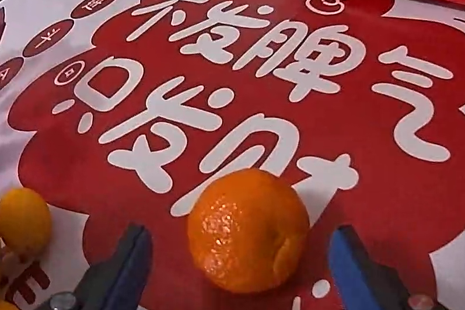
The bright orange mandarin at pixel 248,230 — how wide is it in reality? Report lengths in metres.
0.042m

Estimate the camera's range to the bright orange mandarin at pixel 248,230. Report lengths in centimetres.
11.2cm from the camera.

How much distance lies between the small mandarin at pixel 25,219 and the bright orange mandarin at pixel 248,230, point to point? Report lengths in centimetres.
Approximately 11.4cm.

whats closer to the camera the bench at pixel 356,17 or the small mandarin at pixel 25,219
The small mandarin is closer to the camera.

